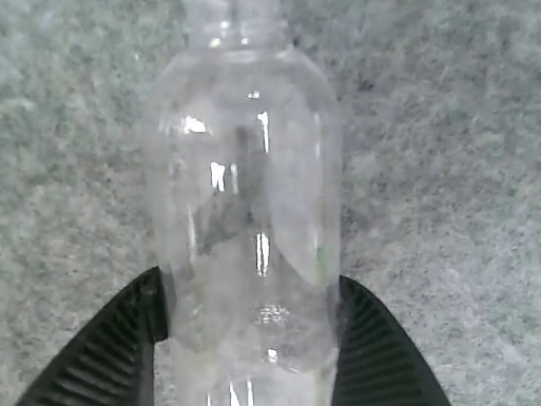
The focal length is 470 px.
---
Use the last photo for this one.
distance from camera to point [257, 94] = 11.1 cm
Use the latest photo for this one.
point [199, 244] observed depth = 12.2 cm
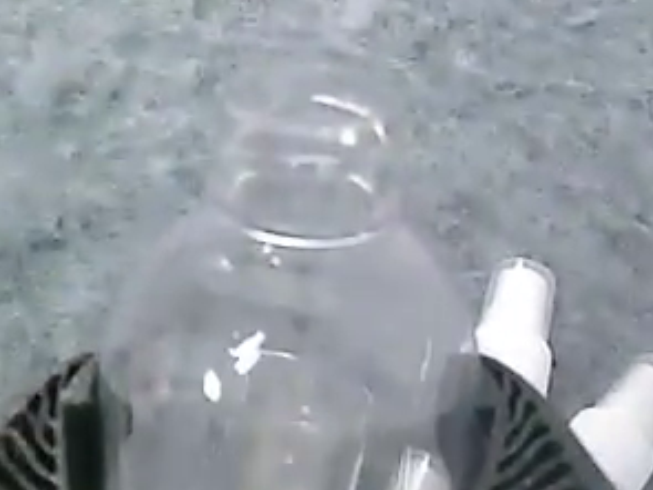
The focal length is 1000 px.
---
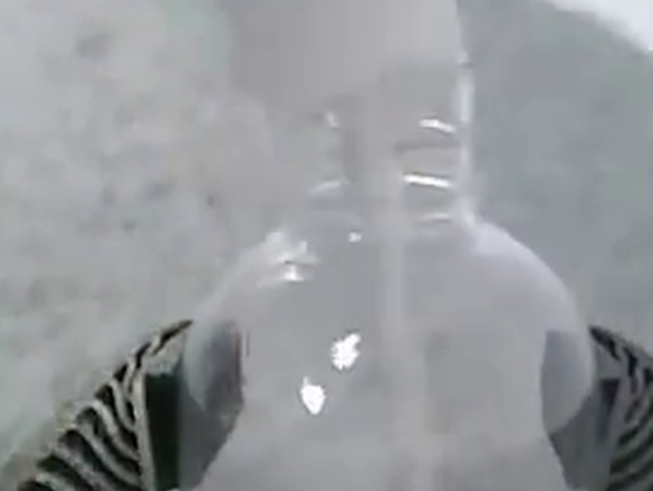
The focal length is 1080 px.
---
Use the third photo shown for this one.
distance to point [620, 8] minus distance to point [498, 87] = 7.2 cm
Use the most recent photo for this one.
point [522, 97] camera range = 45.8 cm
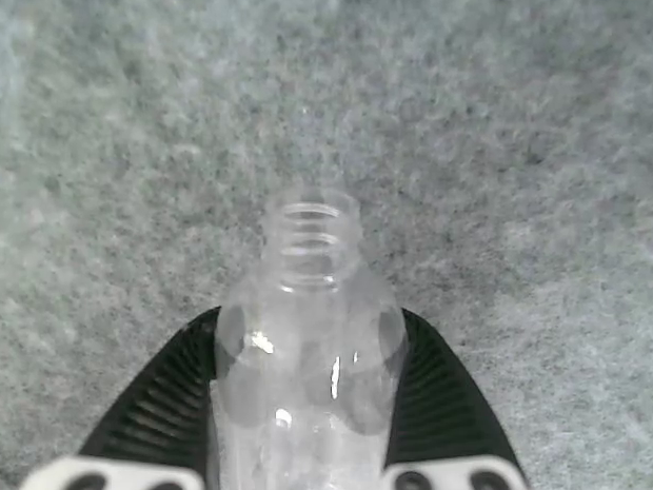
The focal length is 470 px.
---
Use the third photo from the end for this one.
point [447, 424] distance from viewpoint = 12.8 cm
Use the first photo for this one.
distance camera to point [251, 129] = 11.3 cm
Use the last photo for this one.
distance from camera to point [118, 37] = 10.6 cm
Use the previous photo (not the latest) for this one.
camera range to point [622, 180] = 42.0 cm
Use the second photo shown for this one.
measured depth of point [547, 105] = 35.3 cm
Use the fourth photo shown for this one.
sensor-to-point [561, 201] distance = 11.7 cm
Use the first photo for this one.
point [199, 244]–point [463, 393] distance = 10.5 cm
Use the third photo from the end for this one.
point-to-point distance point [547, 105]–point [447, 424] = 24.5 cm
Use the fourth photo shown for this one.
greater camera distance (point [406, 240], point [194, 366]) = Point [406, 240]
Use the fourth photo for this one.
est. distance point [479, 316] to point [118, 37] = 11.3 cm
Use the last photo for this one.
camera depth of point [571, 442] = 15.0 cm
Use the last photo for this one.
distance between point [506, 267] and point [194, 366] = 8.2 cm
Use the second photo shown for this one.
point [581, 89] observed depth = 35.9 cm
